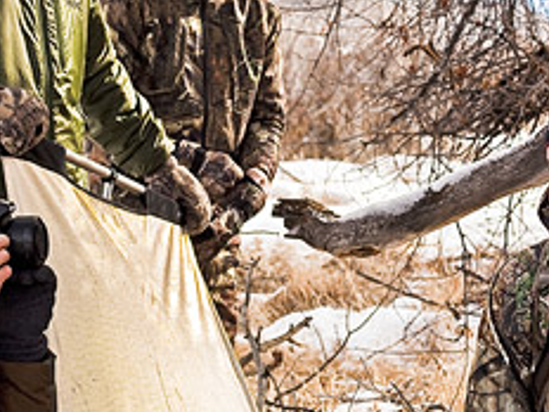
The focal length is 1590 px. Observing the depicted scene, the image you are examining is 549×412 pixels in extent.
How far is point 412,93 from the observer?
7197 mm

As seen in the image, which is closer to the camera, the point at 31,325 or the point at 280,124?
the point at 31,325

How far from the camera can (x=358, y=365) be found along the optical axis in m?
9.19

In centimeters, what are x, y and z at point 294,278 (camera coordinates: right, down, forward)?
(15, 53, 1159)

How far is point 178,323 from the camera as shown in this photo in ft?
13.9

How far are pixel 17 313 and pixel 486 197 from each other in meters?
2.96

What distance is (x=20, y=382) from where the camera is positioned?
3044 millimetres

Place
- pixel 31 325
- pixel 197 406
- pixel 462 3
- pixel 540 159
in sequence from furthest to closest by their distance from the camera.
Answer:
pixel 462 3 > pixel 540 159 > pixel 197 406 > pixel 31 325

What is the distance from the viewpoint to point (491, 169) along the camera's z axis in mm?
5643

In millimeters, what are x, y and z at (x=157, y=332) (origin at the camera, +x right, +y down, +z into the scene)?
(-305, 329, 4134)

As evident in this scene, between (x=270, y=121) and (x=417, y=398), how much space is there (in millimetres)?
2329

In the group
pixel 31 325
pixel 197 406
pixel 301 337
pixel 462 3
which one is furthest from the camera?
pixel 301 337

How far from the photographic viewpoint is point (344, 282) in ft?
37.3

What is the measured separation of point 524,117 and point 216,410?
10.5 ft

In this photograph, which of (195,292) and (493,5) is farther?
(493,5)

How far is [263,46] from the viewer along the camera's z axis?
5.82m

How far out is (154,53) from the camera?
18.5 ft

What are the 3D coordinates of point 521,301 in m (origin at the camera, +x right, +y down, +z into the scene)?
(0.56, 0.22, 3.58)

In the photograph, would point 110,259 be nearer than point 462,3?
Yes

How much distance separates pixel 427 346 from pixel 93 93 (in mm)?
4320

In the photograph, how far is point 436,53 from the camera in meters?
6.77

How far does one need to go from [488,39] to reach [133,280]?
3184 mm

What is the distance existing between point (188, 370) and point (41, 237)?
123 centimetres
